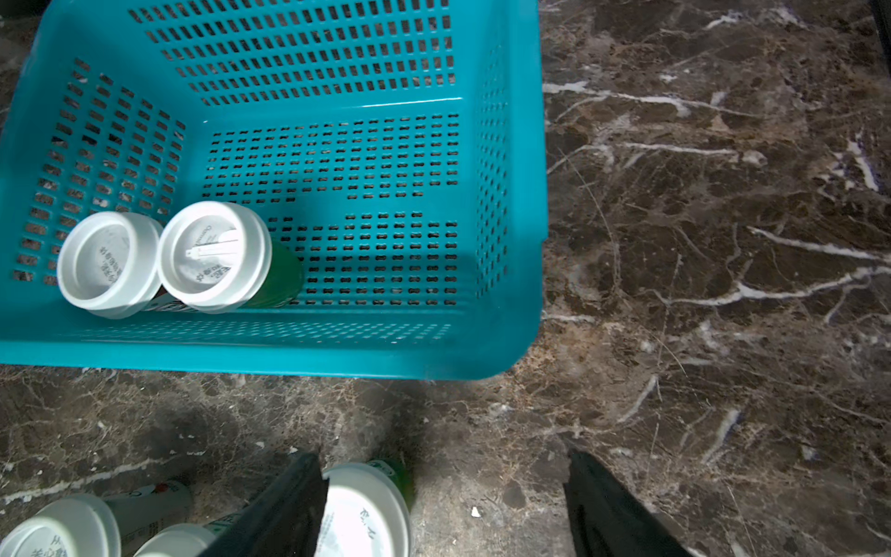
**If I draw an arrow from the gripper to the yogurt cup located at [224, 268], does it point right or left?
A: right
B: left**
B

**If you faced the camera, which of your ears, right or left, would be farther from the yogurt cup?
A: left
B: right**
A

